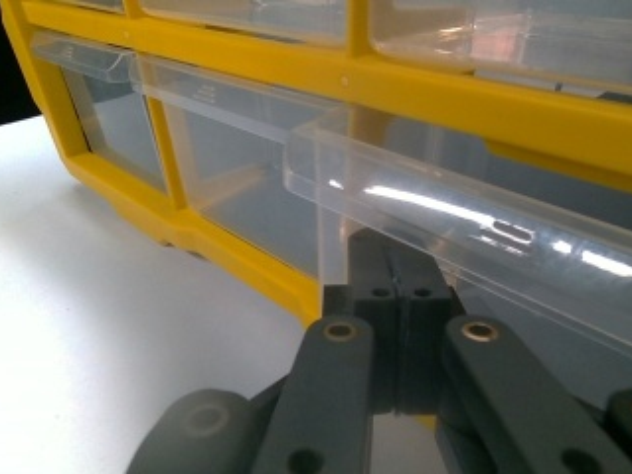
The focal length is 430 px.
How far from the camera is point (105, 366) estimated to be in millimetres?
183

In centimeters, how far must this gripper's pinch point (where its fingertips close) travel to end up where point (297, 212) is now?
6.8

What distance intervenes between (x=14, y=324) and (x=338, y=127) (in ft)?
0.628

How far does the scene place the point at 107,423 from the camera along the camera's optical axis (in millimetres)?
161

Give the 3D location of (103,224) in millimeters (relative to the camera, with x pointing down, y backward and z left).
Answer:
(-8, -276, 131)

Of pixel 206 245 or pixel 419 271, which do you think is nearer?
pixel 419 271

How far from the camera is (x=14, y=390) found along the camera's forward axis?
6.93 inches

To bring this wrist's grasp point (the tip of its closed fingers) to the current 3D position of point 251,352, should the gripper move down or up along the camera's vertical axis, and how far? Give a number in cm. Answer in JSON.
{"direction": "down", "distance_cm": 4.3}

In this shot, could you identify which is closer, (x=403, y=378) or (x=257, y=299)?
(x=403, y=378)

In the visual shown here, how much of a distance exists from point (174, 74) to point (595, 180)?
152 mm

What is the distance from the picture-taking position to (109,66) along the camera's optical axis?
0.652 ft

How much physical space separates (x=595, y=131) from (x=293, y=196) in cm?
11.0

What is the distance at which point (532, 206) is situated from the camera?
0.216 feet

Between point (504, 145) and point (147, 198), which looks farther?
point (147, 198)

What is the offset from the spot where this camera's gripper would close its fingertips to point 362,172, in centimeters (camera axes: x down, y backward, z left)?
(-1.9, 2.6, 0.7)

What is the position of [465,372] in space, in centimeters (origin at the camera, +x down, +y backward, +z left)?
(1.9, -6.0, -2.2)

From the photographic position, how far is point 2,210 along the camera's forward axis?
0.969 ft

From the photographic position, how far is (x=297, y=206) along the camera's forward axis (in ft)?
0.561

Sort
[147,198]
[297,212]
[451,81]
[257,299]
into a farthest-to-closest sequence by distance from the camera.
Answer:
1. [147,198]
2. [257,299]
3. [297,212]
4. [451,81]

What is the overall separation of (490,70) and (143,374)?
0.167 meters

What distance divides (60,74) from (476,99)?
28.0 cm

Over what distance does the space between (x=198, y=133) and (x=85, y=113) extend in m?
0.127

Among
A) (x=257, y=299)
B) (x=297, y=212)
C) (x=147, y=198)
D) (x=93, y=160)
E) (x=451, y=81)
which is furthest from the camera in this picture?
(x=93, y=160)

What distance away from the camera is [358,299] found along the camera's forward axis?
0.079 m

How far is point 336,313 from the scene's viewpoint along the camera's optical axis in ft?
0.273

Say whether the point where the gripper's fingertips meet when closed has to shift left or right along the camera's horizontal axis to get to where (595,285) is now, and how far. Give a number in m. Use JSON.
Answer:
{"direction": "right", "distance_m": 0.026}

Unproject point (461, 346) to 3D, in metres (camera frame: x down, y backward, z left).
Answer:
(0.017, -0.065, -0.022)
